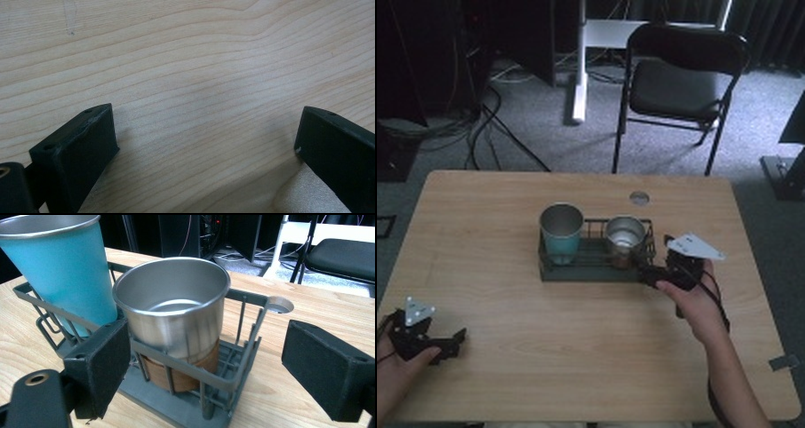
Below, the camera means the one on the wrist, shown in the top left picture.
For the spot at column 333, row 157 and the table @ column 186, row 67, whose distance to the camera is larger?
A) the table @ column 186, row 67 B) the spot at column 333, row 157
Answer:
A)
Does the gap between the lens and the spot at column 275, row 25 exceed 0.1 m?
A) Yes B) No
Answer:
A)
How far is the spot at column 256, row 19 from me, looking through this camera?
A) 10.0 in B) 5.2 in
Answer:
B)
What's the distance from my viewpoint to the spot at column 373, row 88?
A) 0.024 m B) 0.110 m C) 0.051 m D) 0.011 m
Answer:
B)
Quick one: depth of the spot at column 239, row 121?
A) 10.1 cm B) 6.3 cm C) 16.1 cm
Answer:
A)
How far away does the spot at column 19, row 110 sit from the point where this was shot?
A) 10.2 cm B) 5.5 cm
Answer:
A)
